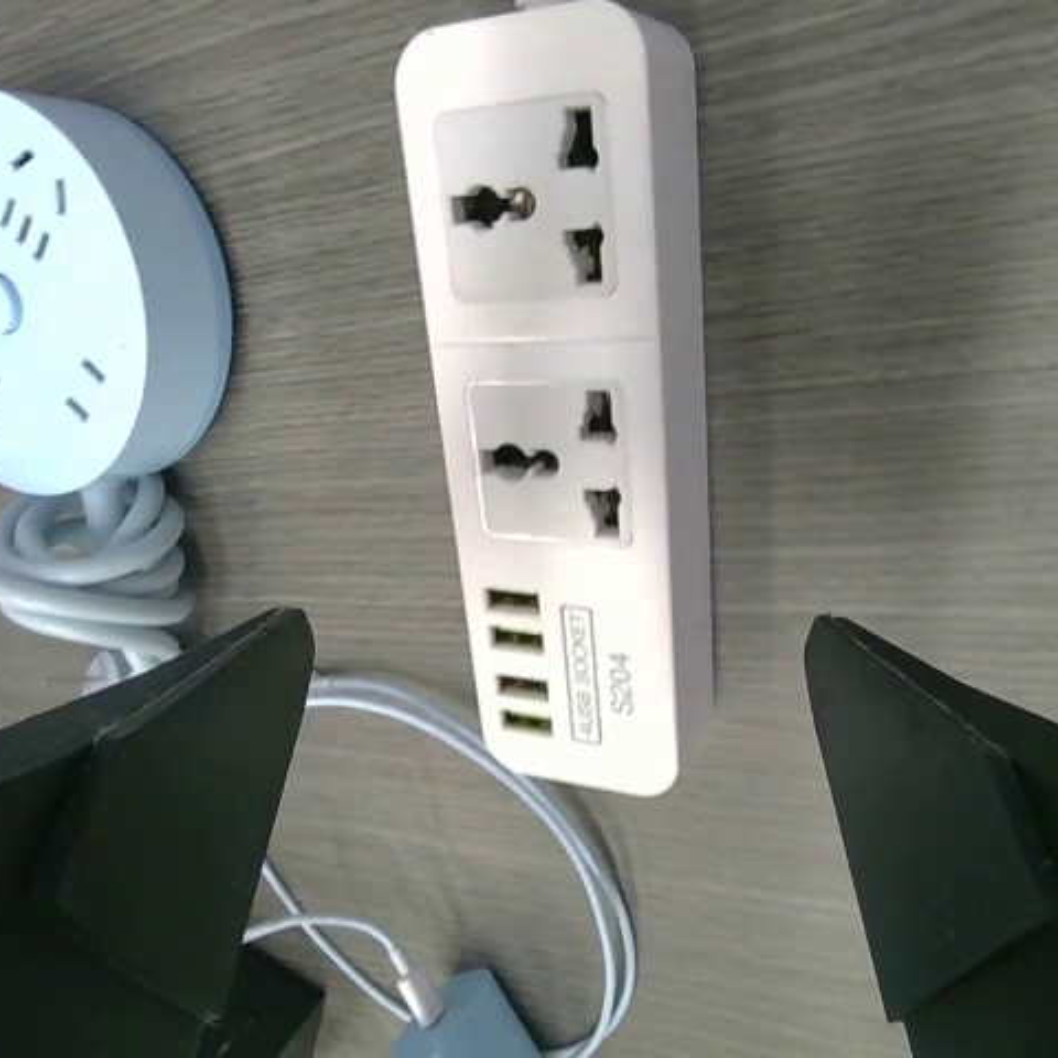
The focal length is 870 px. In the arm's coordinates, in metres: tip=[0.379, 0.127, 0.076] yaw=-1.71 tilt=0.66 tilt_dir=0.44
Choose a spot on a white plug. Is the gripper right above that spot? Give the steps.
White plug: pixel (549, 137)
Where the gripper would land: (615, 571)
Offset right in the image ~ -0.013 m
Offset up in the image ~ 0.081 m
Image right, in the arm's axes = (cos(yaw), sin(yaw)) = (cos(-1.71), sin(-1.71)) = (-0.139, -0.990)
Image up, in the arm's axes = (-sin(yaw), cos(yaw)) = (0.990, -0.139)
Move = offset right * image right + offset up * image up = -0.013 * (-0.139, -0.990) + 0.081 * (0.990, -0.139) = (0.082, 0.002) m
New position = tip + move = (0.379, 0.127) + (0.082, 0.002) = (0.461, 0.129) m
Length of the move = sqrt(0.082**2 + 0.002**2) = 0.082 m
Lined up (within 0.02 m)? 0.082 >= 0.02, so no
